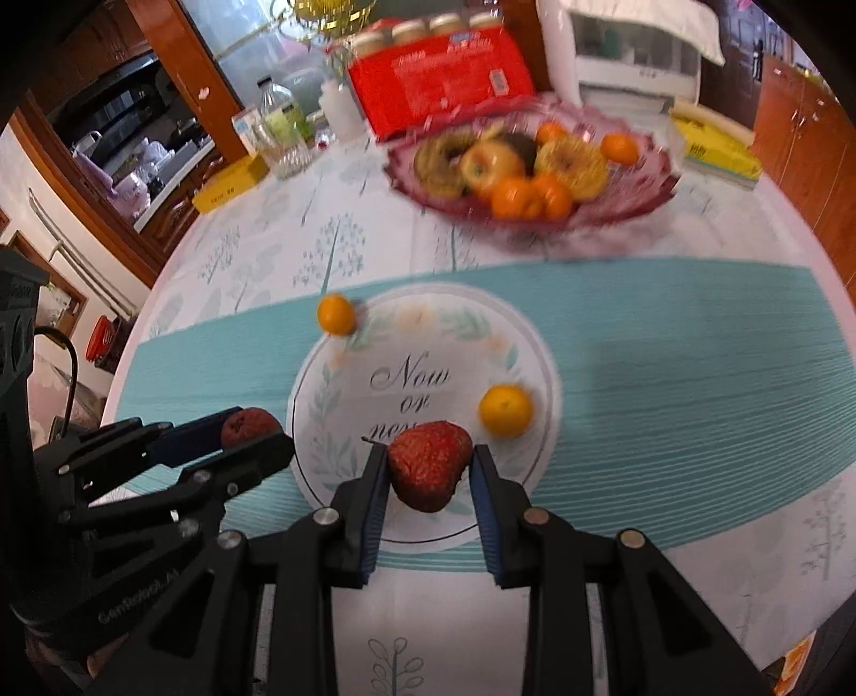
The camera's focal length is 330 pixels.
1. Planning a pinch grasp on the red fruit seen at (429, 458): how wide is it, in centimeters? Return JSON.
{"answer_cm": 2.6}
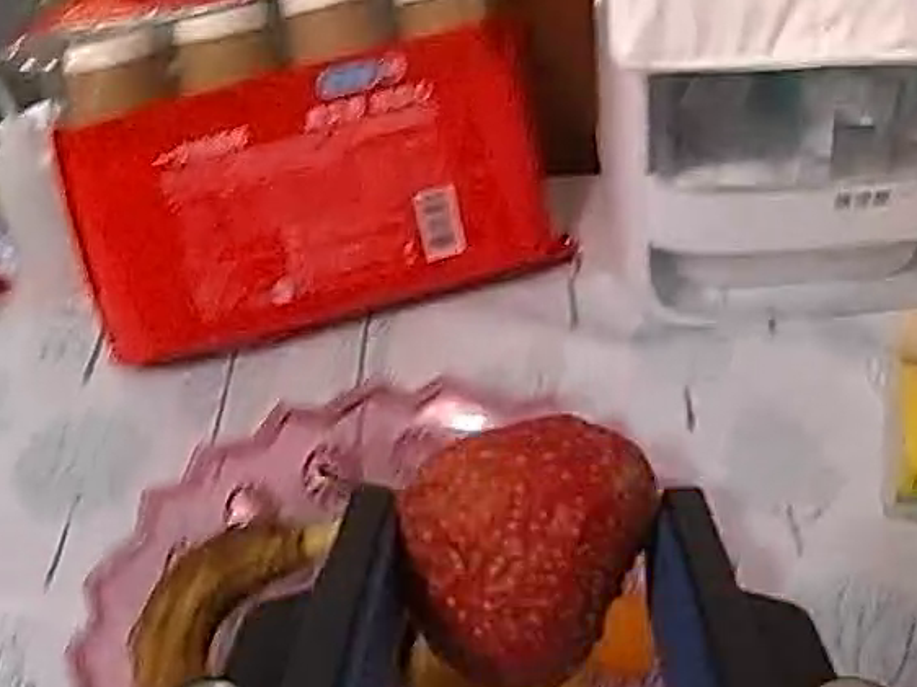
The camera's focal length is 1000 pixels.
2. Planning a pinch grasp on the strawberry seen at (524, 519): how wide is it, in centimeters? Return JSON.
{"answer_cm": 2.6}
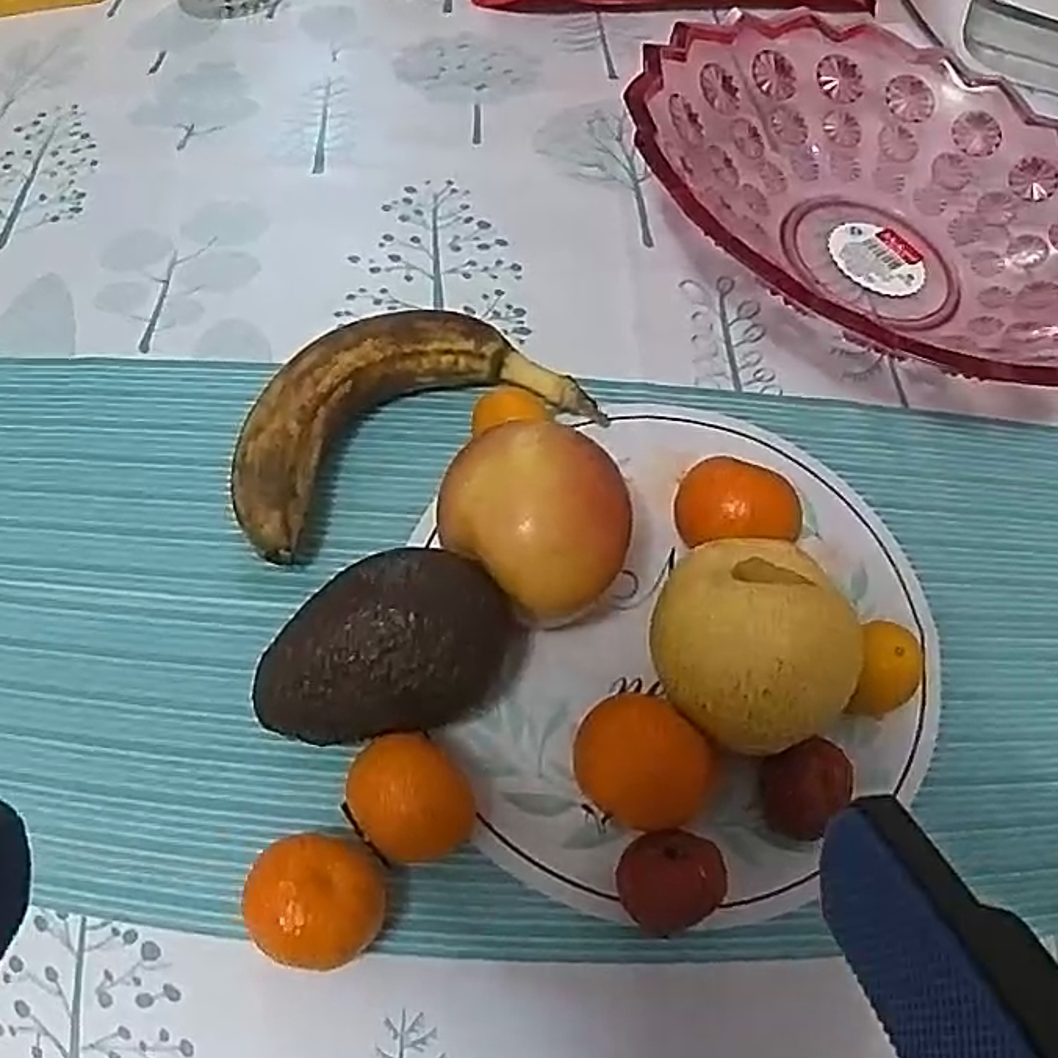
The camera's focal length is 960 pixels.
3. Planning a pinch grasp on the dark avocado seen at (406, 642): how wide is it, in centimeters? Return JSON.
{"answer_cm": 5.3}
